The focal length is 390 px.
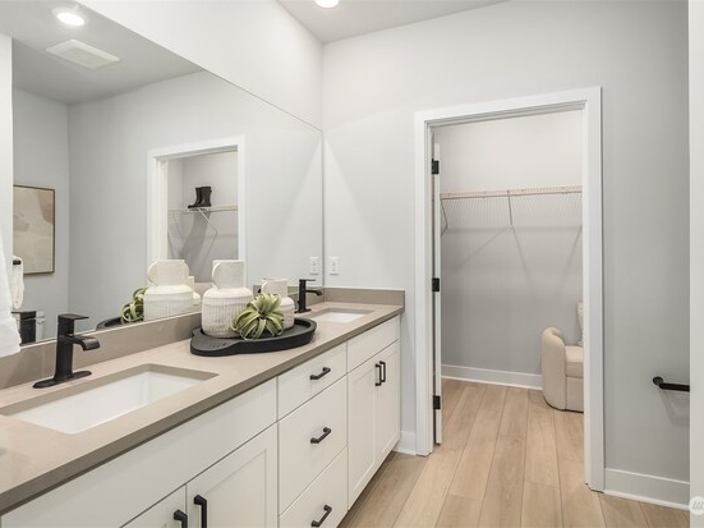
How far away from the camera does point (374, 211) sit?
2.46 m

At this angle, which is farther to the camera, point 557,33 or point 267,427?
point 557,33

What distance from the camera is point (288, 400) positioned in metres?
1.31

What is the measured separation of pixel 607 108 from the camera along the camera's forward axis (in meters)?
1.90

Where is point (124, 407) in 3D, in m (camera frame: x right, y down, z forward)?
(-0.69, 0.44, 1.24)

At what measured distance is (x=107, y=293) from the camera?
4.70 ft

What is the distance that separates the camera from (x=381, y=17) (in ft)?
7.55

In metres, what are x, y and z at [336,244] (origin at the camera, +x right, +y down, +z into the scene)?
(-0.10, -0.13, 2.60)

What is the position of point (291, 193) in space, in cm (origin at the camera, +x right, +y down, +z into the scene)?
(-36, -43, 243)

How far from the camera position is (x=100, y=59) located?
138cm

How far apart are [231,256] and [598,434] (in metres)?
2.04

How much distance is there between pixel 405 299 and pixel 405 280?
0.12 m

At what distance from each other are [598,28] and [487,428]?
2.44m

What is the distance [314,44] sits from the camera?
8.35ft

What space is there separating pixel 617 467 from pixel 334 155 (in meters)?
2.36

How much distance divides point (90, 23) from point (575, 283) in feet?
11.3

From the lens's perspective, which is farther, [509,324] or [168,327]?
[509,324]

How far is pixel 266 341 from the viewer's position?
1.40m

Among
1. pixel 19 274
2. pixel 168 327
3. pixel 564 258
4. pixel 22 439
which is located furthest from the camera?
pixel 564 258

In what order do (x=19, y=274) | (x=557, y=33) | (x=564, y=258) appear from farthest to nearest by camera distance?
1. (x=564, y=258)
2. (x=557, y=33)
3. (x=19, y=274)

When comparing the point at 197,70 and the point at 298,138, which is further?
the point at 298,138

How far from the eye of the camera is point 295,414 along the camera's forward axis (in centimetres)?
135

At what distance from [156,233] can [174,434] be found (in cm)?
93
